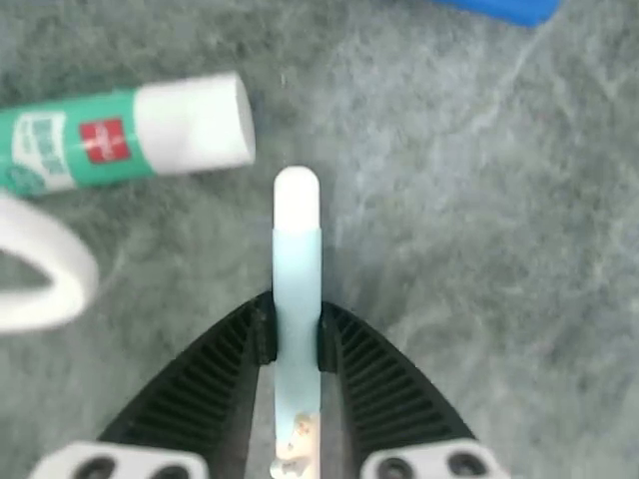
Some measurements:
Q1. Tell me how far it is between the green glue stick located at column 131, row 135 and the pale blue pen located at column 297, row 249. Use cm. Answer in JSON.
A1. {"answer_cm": 4.7}

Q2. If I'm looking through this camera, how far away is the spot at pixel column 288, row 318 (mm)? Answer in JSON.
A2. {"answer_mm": 116}

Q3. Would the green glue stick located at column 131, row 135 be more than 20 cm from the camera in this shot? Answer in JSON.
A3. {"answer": false}

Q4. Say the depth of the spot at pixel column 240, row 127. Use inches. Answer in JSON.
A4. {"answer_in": 3.9}

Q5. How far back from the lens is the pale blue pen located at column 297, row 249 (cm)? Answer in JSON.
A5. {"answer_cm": 11.6}

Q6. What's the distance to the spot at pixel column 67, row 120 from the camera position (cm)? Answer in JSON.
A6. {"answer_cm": 9.8}

